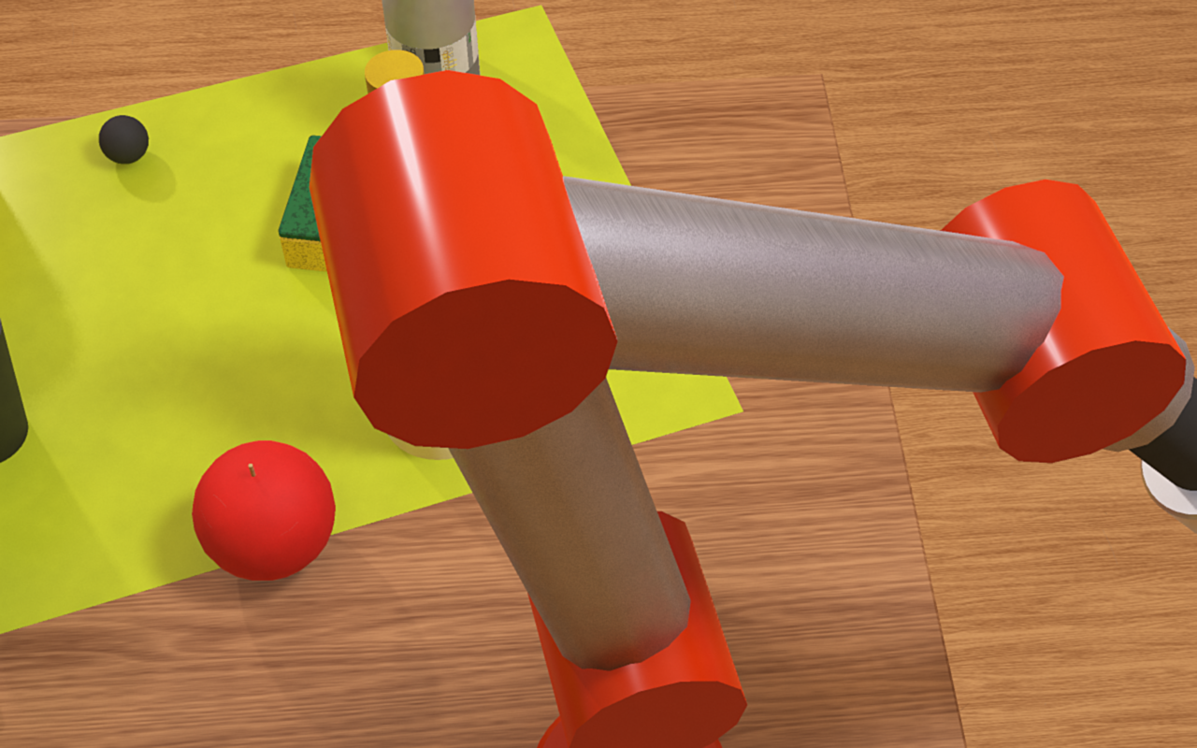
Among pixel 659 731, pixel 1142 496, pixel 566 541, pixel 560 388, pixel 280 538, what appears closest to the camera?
pixel 560 388

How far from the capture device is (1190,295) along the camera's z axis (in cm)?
233.7

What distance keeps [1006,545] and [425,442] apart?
5.431ft

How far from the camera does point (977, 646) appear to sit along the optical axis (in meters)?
2.024

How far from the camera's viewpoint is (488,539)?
1.061m

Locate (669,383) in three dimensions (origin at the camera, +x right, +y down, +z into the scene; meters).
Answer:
(0.046, 0.006, 1.131)

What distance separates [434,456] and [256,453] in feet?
0.419

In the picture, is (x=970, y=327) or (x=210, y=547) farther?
(x=210, y=547)

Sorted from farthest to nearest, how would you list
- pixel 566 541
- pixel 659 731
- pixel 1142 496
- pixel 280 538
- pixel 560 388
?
pixel 1142 496 > pixel 280 538 > pixel 659 731 > pixel 566 541 > pixel 560 388

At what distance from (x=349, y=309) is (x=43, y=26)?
2.341m

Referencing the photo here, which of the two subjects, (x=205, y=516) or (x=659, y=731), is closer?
(x=659, y=731)

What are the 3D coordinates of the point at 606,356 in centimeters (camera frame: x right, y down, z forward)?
(0.3, -0.5, 54.5)

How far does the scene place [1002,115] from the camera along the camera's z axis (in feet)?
8.340

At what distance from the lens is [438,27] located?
1139 millimetres

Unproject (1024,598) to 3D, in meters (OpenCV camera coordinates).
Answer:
(0.510, 0.269, 2.061)

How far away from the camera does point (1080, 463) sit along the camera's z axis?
2.176 metres

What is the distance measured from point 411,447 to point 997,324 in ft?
1.646

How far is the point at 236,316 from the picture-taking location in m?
1.167

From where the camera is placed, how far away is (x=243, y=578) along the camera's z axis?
1018mm

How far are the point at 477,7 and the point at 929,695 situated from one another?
6.213ft

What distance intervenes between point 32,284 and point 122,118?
0.457 feet

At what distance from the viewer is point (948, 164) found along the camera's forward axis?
2.485 m

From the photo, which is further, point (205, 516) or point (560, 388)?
point (205, 516)
